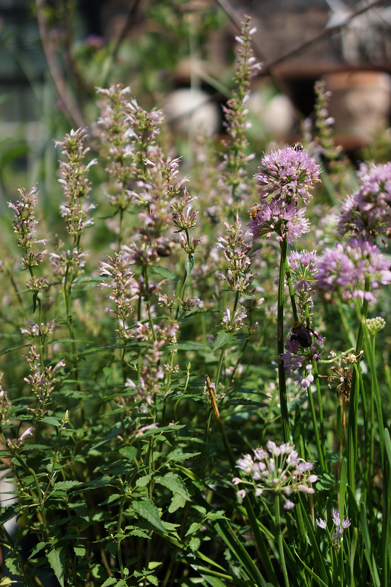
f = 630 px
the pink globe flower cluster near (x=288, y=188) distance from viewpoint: 42 cm.
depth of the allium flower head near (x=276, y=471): 40 cm.
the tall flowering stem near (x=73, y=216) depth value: 48 cm.
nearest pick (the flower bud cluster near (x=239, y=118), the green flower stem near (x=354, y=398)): The green flower stem.
